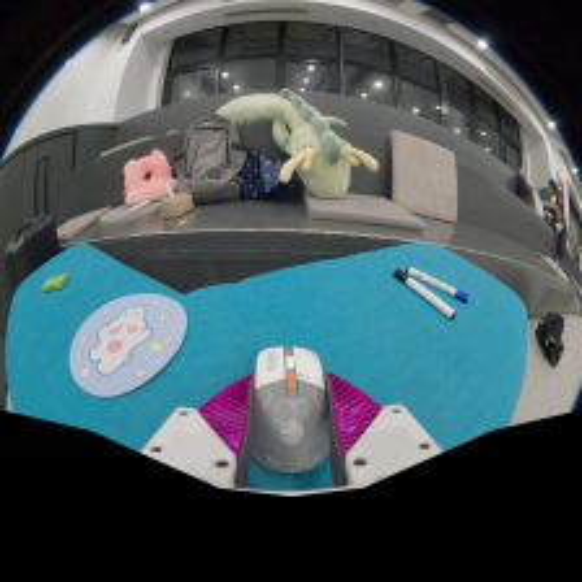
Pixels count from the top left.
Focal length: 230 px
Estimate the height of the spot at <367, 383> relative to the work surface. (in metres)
0.000

